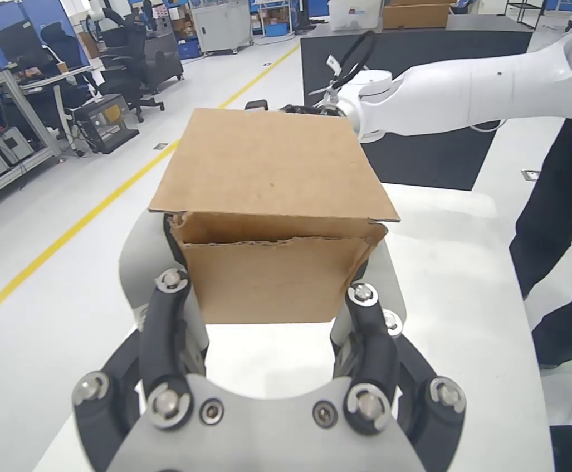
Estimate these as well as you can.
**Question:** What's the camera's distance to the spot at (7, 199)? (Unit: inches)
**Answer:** 82.2

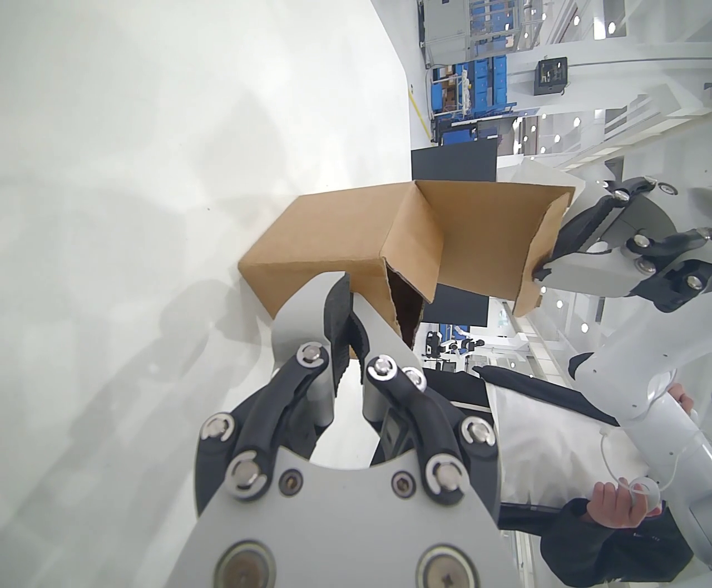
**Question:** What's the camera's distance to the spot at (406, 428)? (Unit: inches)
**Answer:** 2.9

